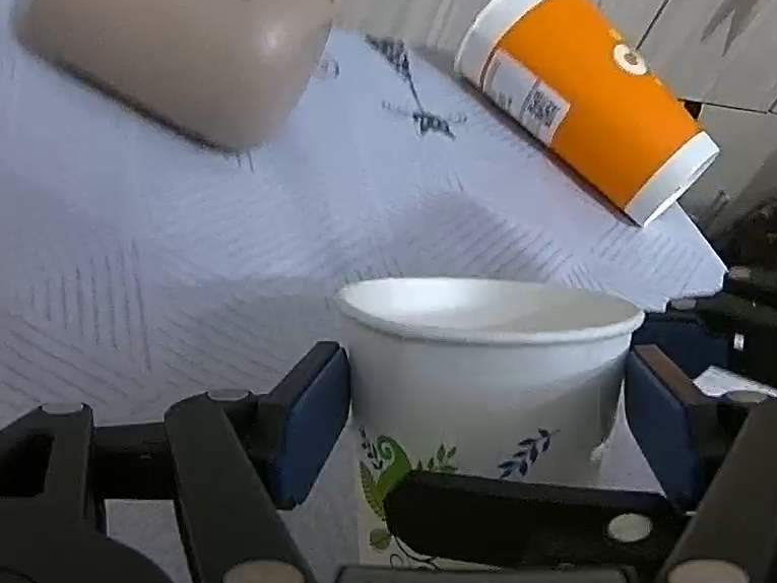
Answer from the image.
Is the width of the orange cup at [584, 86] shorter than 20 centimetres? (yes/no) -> Yes
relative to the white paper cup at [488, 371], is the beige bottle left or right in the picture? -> left
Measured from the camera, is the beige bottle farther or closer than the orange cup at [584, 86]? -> closer
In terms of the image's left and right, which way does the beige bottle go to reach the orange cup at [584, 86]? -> right
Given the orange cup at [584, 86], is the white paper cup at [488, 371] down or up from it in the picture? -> down
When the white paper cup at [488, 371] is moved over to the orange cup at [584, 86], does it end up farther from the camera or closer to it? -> farther
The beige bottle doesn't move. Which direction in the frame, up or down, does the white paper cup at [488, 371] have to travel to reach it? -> up
